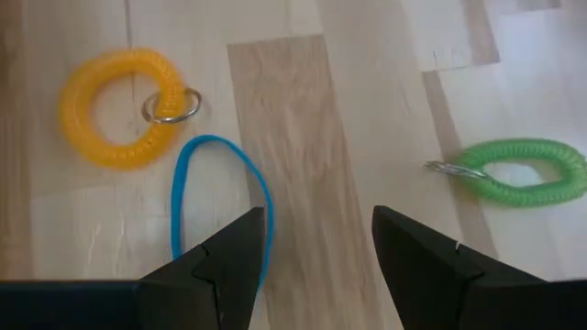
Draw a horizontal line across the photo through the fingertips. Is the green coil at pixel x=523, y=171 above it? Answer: yes
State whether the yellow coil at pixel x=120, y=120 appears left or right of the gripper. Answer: left
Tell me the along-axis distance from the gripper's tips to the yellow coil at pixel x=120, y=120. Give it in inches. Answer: 1.2
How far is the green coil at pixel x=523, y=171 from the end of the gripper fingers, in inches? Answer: 4.0
